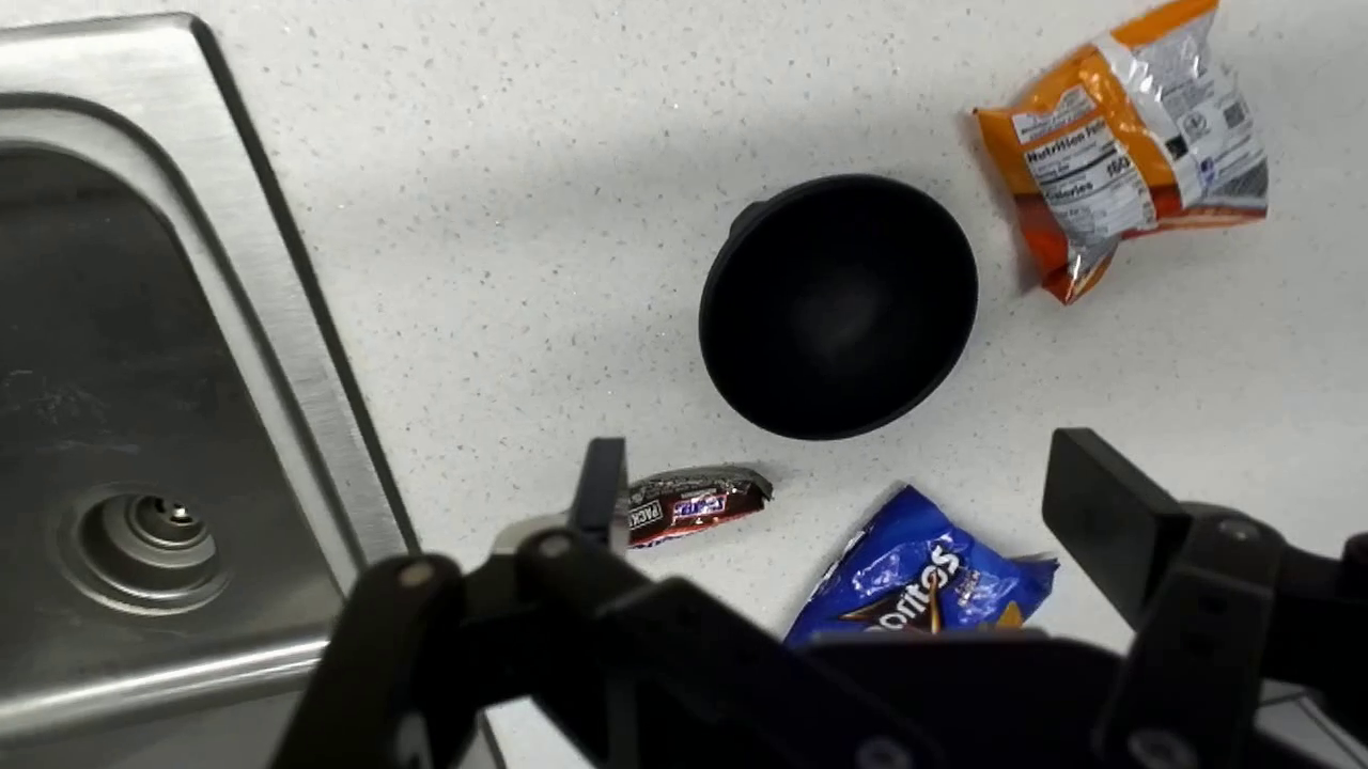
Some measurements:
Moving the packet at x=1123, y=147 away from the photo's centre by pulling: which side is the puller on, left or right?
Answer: right
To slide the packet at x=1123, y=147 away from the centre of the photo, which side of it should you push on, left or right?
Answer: left
